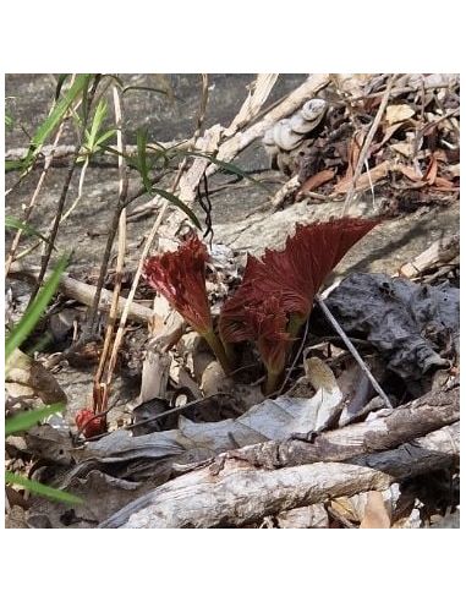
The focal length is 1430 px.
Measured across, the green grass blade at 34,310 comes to 0.007 meters.
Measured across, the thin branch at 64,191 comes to 0.003 meters.
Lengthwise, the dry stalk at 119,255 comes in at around 0.184 meters.
